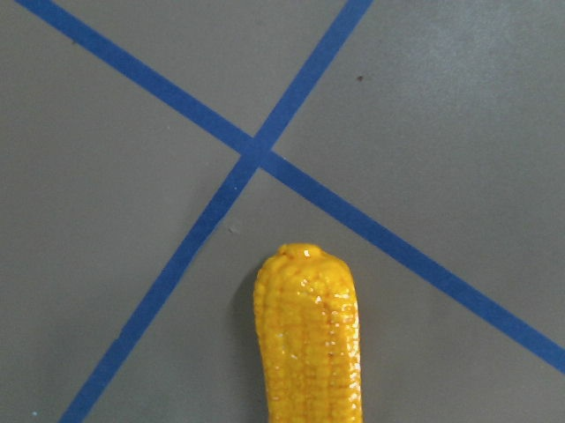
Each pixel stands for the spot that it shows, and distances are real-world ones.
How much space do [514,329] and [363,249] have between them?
0.08 m

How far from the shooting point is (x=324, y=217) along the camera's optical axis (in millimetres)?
196

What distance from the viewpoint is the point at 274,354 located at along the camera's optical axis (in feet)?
0.53

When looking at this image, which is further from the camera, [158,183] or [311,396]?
[158,183]

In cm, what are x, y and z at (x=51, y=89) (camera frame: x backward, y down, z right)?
(-19.7, -5.9, -11.2)

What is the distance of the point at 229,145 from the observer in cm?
19.6

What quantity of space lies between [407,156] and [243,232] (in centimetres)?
8.7

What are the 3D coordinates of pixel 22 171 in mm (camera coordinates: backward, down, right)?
(-200, -19, -128)

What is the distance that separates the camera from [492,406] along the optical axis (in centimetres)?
19.9

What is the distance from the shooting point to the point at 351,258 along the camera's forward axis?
0.20m

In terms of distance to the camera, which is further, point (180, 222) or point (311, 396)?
point (180, 222)

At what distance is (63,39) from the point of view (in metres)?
0.20

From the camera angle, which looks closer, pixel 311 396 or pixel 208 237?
pixel 311 396

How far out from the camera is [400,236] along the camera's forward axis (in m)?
0.20

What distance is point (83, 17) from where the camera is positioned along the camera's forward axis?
19.5 centimetres

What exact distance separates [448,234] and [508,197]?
0.03 metres

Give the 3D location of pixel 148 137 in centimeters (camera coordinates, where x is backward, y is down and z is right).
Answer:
(-19.7, -3.5, -6.5)

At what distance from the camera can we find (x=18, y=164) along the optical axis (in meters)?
0.20

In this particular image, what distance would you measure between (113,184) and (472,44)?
184 millimetres

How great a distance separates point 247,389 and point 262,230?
0.260 ft

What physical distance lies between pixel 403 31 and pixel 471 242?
10.6 cm
